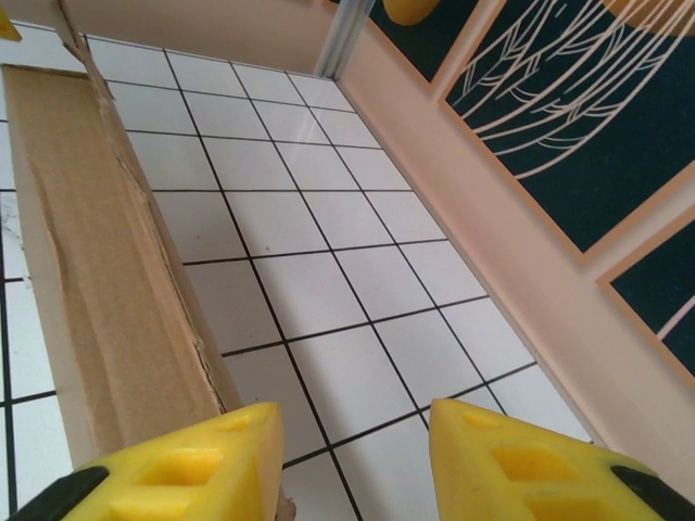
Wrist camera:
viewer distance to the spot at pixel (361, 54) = 0.785 m
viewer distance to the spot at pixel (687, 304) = 0.421 m
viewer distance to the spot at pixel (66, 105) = 0.233 m
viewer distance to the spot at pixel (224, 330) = 0.372 m
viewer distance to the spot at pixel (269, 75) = 0.713 m
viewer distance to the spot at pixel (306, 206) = 0.528 m
